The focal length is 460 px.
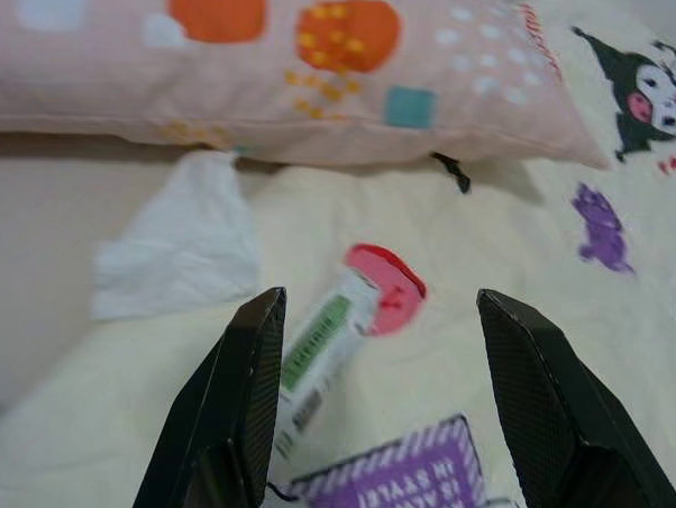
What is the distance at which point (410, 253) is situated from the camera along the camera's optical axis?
1.184ft

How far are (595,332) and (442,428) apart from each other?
0.649 feet

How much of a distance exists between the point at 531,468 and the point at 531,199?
15.73 inches

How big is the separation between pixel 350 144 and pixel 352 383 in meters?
0.174

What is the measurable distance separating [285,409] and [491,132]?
243 mm

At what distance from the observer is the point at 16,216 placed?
32.3 centimetres

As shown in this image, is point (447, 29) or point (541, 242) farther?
point (541, 242)

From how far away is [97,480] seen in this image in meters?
0.251

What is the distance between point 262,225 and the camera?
0.318m

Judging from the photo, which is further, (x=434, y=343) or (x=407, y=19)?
(x=434, y=343)

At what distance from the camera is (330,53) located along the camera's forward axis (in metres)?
0.295

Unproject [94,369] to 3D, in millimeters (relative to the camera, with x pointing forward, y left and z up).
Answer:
(265, 143, -68)

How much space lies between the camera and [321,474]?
0.907ft

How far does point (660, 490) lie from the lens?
0.194ft

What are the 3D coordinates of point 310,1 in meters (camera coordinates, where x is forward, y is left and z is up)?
(0.294, 0.018, 0.171)

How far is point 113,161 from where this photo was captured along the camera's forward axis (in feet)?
1.167

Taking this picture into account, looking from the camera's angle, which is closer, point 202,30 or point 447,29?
point 202,30

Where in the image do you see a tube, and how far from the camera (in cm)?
(325, 355), 28.3 cm
